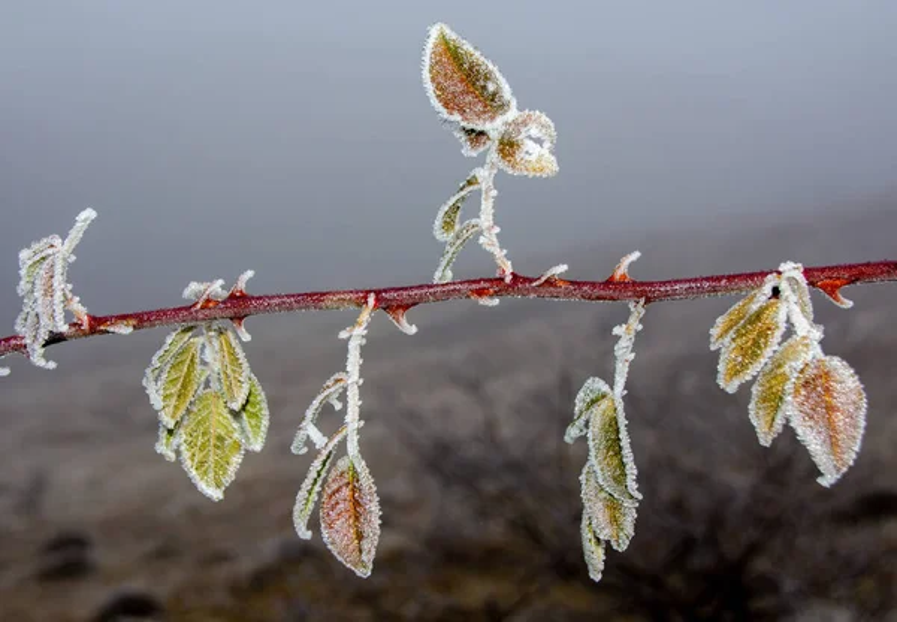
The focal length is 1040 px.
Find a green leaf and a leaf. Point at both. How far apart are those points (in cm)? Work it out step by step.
Green leaf: at (352, 515), depth: about 21.6 cm
Leaf: at (828, 414), depth: about 18.4 cm
Gap in the image plane: about 9.0 cm
Depth gap = 21.6 - 18.4 = 3.2 cm
Total distance = sqrt(gap in the image plane^2 + depth gap^2) = sqrt(9.0^2 + 3.2^2) = 9.6 cm
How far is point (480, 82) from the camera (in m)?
0.211
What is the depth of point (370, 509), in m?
0.215
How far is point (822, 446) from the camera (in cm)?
18.2
